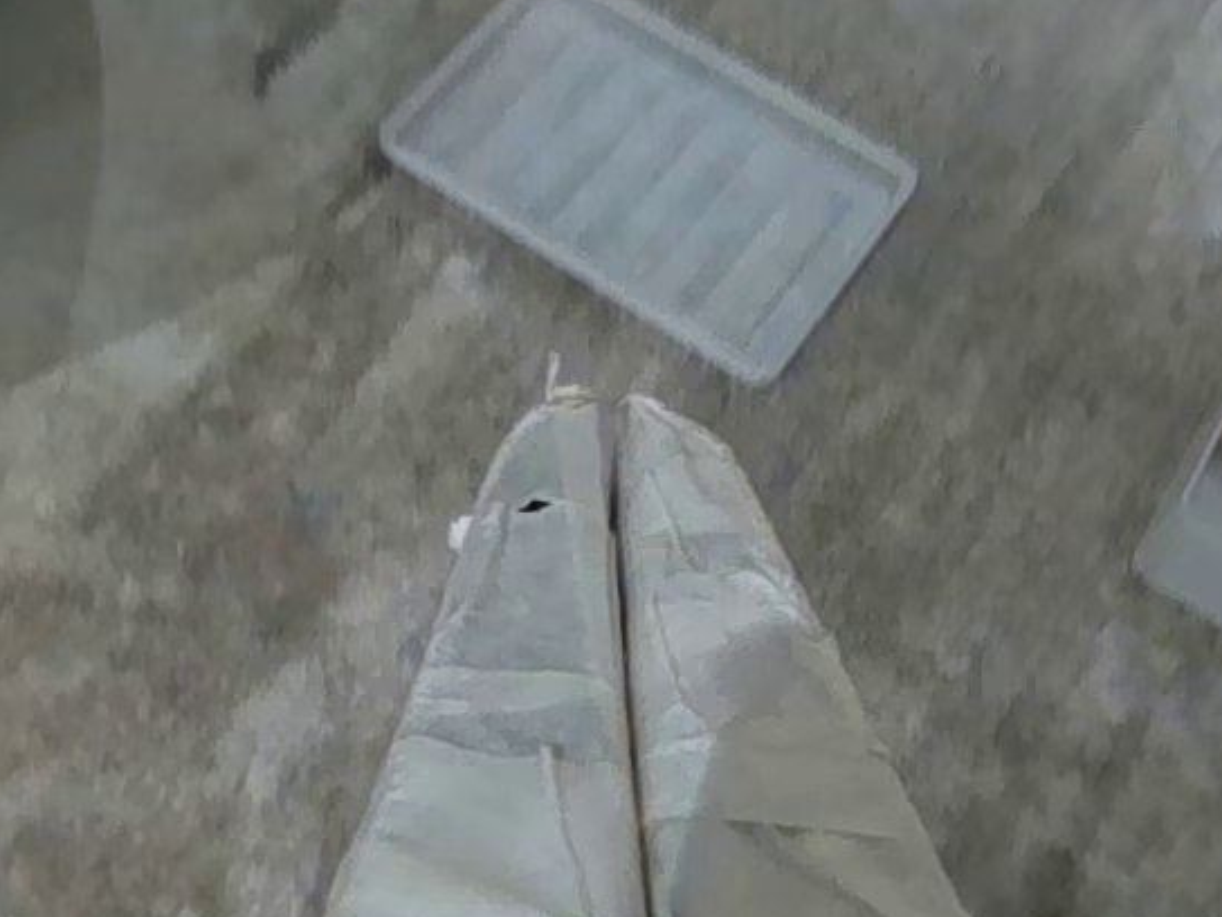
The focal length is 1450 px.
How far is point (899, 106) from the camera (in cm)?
90.0
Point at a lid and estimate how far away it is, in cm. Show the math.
Pixel: (650, 169)
Endpoints: (460, 45), (845, 284)
Size in the image = √((845 - 460)² + (284 - 45)²) = 453 px
Physical size ≈ 27.8 cm
Distance from the camera = focal length · physical size / size in the image = 1450 · 27.8 / 453 = 89.0 cm
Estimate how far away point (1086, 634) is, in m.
0.759
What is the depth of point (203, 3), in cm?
90.4
